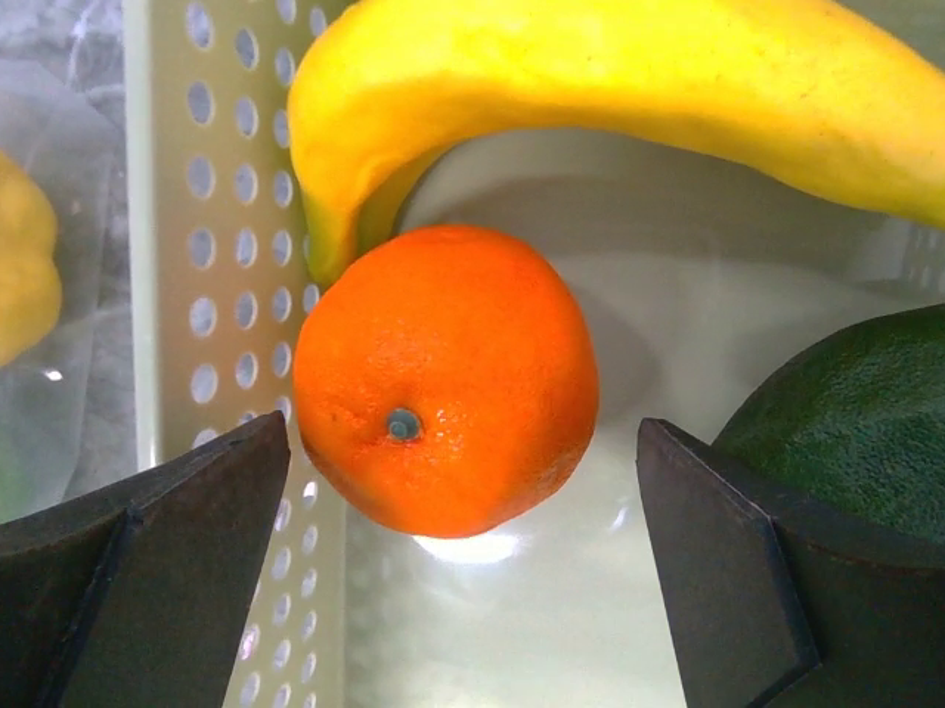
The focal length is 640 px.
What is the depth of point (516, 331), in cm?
13.2
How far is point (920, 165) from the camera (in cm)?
11.5
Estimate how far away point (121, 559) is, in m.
0.082
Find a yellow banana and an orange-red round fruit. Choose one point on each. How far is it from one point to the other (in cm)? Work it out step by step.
Yellow banana: pixel (768, 84), depth ~ 11.0 cm
Orange-red round fruit: pixel (446, 365), depth ~ 13.0 cm
Offset in the image plane ~ 7.5 cm
Depth offset = 13.0 - 11.0 = 2.0 cm
Total distance = sqrt(offset in the image plane**2 + depth offset**2) = sqrt(7.5**2 + 2.0**2) = 7.8 cm
